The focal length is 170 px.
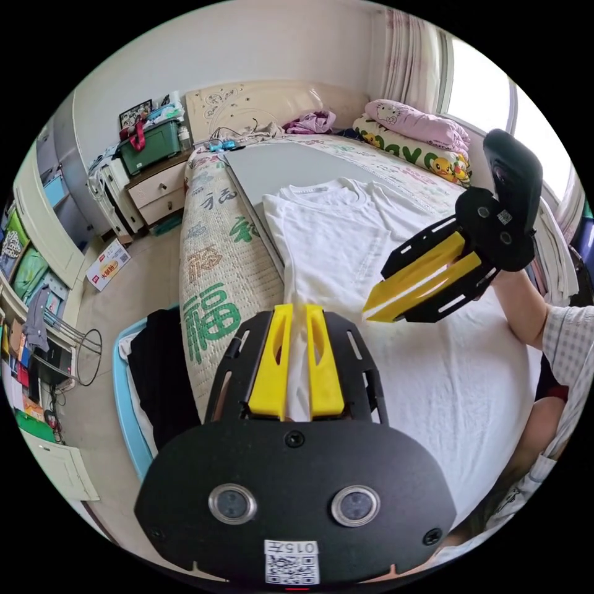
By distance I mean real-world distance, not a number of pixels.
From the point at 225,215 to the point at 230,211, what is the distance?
18 mm

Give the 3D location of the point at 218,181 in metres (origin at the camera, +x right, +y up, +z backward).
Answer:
(-0.321, 0.476, -0.543)

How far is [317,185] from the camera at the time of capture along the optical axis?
41.1 cm

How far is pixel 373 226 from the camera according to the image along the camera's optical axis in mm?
327

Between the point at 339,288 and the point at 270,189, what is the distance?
1.219ft

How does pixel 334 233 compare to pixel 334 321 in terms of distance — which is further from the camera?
pixel 334 233

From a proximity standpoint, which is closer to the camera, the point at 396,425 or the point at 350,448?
the point at 350,448

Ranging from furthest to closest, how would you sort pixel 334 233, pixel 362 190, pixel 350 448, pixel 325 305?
1. pixel 362 190
2. pixel 334 233
3. pixel 325 305
4. pixel 350 448

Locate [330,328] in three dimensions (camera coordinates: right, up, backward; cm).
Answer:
(1.7, -1.5, -9.9)

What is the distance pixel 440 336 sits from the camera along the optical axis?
197 mm

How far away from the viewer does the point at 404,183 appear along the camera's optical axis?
0.538 metres

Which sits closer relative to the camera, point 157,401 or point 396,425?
point 396,425

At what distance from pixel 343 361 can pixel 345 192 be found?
47.4 cm

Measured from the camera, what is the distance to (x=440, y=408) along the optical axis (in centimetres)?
14.6

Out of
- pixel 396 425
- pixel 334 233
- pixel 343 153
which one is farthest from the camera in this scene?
pixel 343 153

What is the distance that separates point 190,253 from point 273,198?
223 millimetres

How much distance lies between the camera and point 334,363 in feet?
0.258

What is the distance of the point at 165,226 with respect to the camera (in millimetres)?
1196

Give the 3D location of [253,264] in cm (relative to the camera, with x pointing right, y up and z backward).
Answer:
(-8.2, 6.7, -29.7)

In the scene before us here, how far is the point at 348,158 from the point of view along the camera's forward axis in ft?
2.259

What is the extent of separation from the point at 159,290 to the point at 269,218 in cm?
109.9

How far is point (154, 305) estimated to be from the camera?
35.11 inches

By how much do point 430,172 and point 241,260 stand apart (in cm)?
141.8
